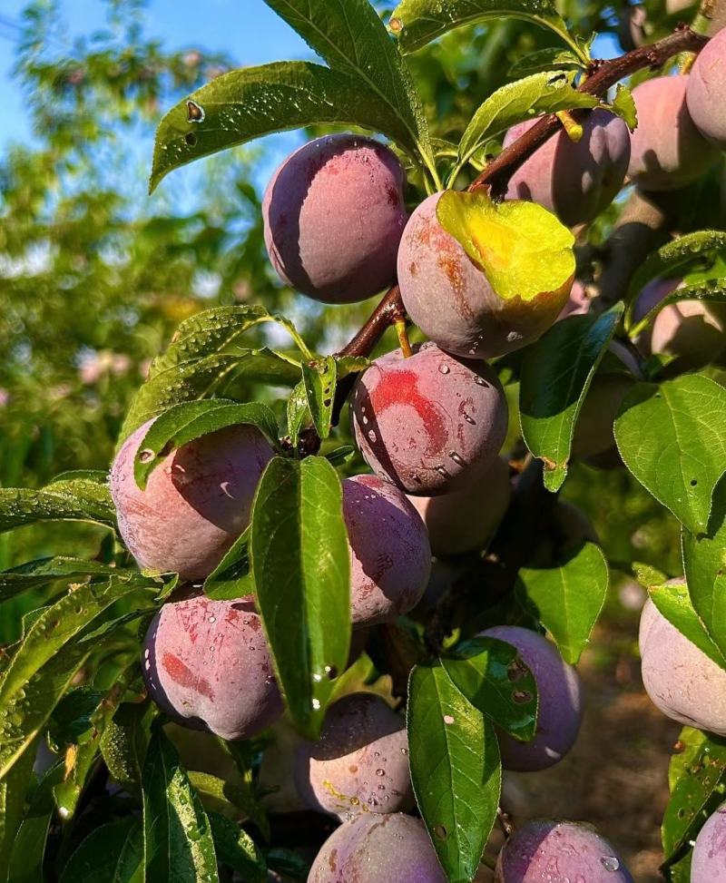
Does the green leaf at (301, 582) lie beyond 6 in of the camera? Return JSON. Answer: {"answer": true}
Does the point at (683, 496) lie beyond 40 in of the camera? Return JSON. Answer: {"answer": false}
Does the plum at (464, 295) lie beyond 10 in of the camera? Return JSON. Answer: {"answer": true}
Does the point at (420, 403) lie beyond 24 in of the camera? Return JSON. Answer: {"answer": false}
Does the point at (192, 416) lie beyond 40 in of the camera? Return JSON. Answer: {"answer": false}
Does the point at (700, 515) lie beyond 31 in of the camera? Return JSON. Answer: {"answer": false}
